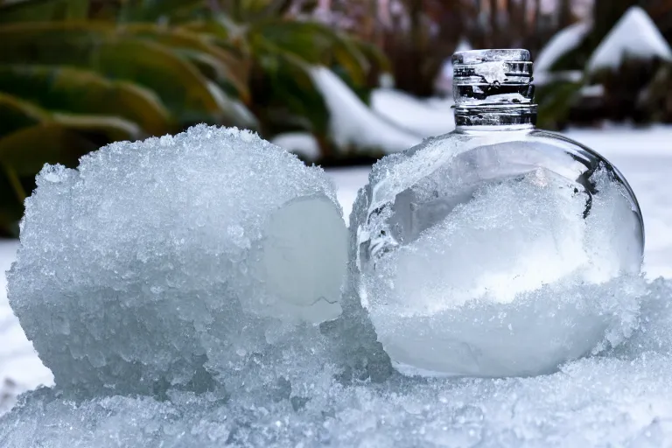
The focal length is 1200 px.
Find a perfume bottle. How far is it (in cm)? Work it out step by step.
Pixel: (495, 238)
Opposite edges: (477, 374), (519, 49)
Size in pixels = √((519 - 477)² + (374 - 49)²) = 328 px
Physical size ≈ 9.5 cm
Distance from the camera = focal length · physical size / size in pixels = 1200 · 9.5 / 328 = 34.8 cm
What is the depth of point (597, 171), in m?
0.358
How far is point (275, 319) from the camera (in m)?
0.343
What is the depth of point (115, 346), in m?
0.348
